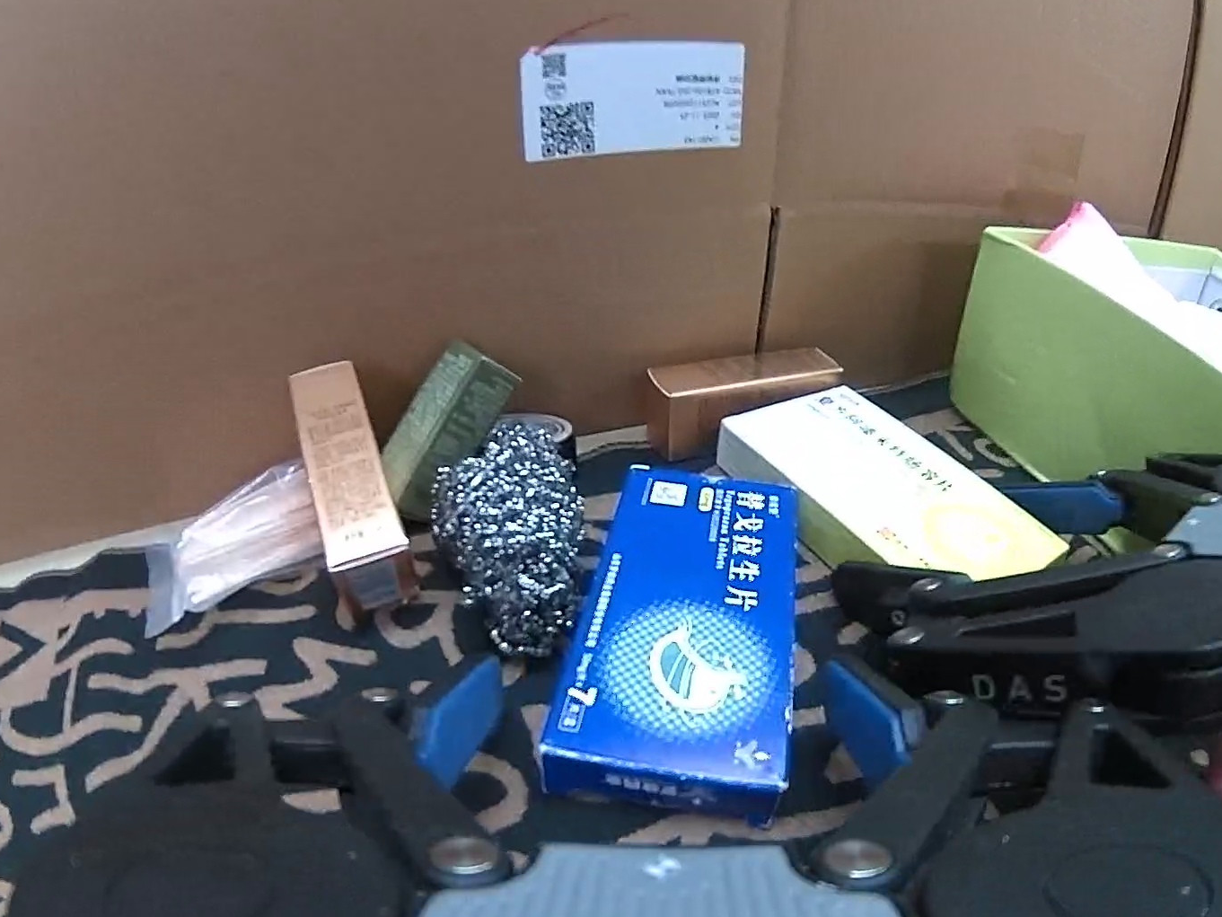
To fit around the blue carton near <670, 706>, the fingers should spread 5.4 cm.
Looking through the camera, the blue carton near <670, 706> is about 15.2 cm away.
